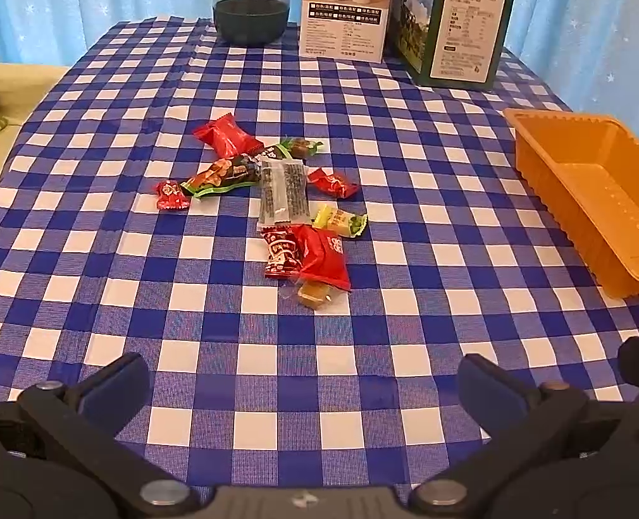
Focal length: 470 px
- Give me the range from the camera to pixel x=416, y=207.
(A) 46.3 centimeters
(B) 80.6 centimeters
- A
- Give me the range from the camera to pixel x=398, y=386.
(A) 18.0 centimeters
(B) 32.5 centimeters
(C) 9.9 centimeters
- B
- Give me the range from the camera to pixel x=526, y=213.
(A) 101.4 centimeters
(B) 47.6 centimeters
(C) 69.5 centimeters
(D) 32.6 centimeters
- B
- Give me the range from the camera to pixel x=443, y=395.
(A) 6.9 centimeters
(B) 11.5 centimeters
(C) 19.2 centimeters
(D) 32.2 centimeters
- D
- Give me the range from the camera to pixel x=360, y=378.
(A) 18.9 centimeters
(B) 32.6 centimeters
- B
- Give me the range from the camera to pixel x=81, y=22.
(A) 49.7 centimeters
(B) 101.7 centimeters
- B
